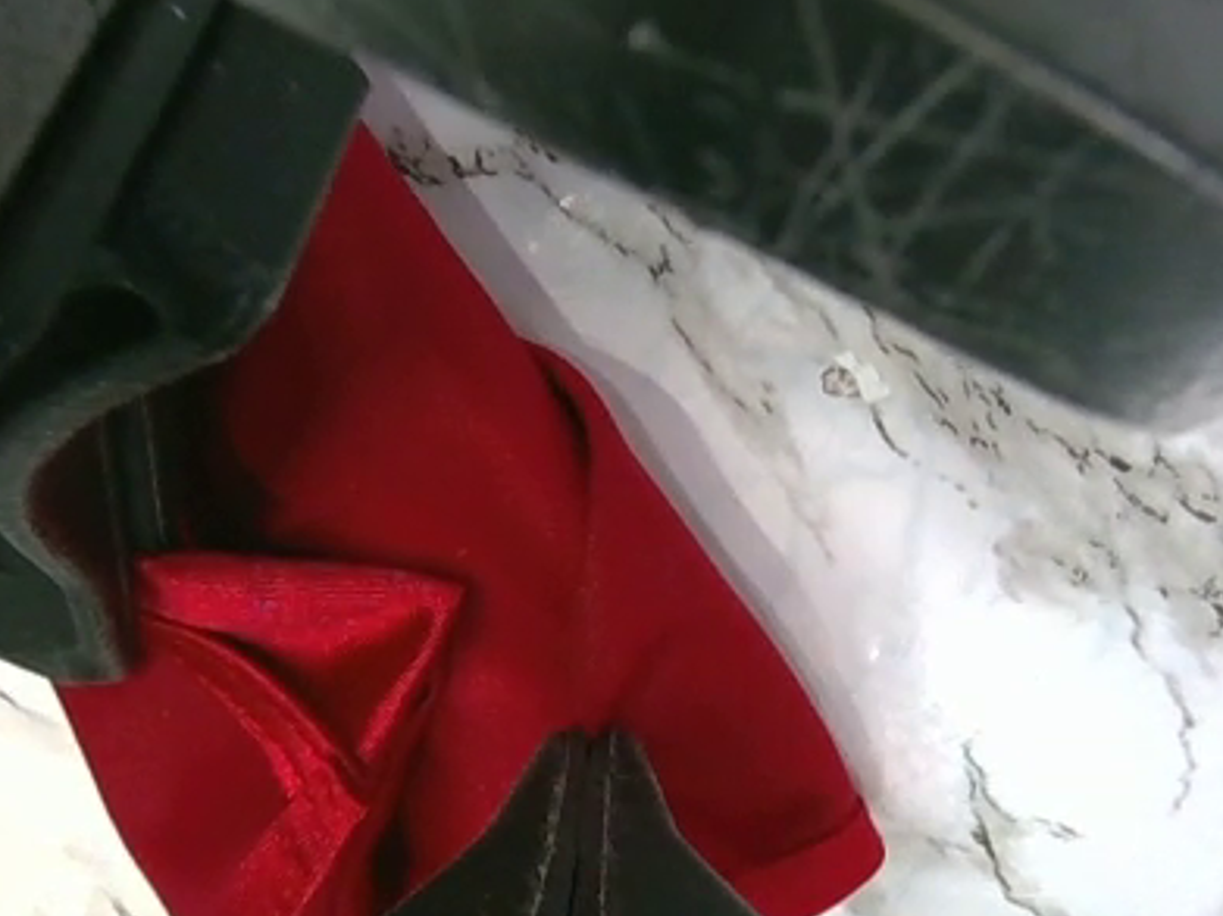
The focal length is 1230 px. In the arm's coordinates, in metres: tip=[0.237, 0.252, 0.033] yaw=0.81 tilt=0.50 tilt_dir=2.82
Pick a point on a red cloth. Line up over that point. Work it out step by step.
Red cloth: at (458, 579)
Going straight down, the gripper lands at: (630, 689)
Gap right in the image ≈ -0.019 m
Gap up in the image ≈ 0.020 m
Image right, in the arm's axes = (cos(yaw), sin(yaw)) = (cos(0.81), sin(0.81)) = (0.689, 0.724)
Image up, in the arm's axes = (-sin(yaw), cos(yaw)) = (-0.724, 0.689)
Move = gap right · image right + gap up · image up = -0.019 · (0.689, 0.724) + 0.020 · (-0.724, 0.689) = (-0.028, 0.000) m
Goal = tip + move = (0.237, 0.252) + (-0.028, 0.000) = (0.209, 0.252) m
Length of the move = √((-0.028)² + 0.000²) = 0.028 m
Lined up to begin with (within 0.02 m)? 0.028 ≥ 0.02, so no
